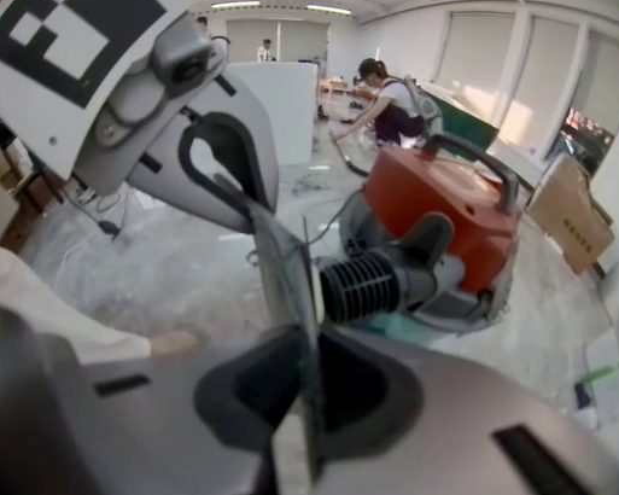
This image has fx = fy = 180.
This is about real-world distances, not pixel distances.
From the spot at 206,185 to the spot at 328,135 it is 177 cm.
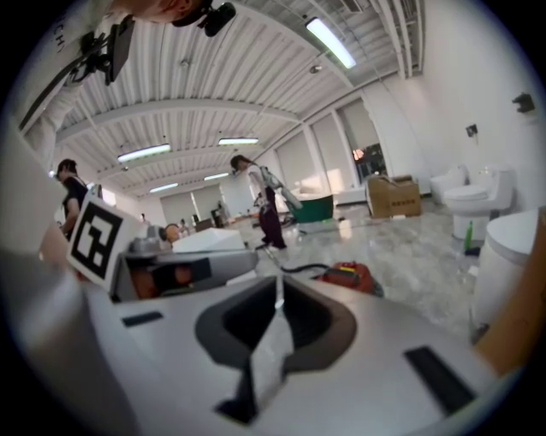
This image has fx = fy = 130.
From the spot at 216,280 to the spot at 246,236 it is 332 cm.
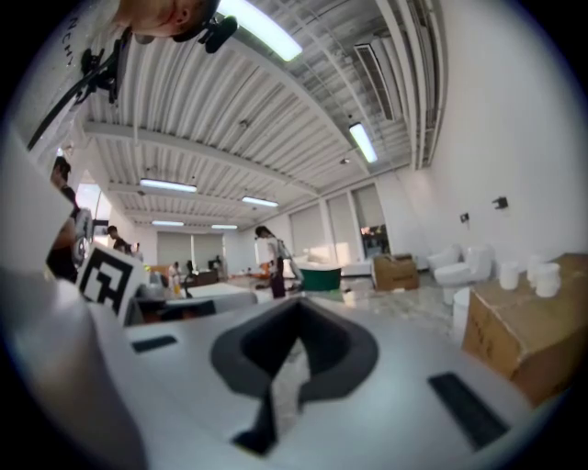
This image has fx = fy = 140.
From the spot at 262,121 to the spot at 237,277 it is 468 cm.
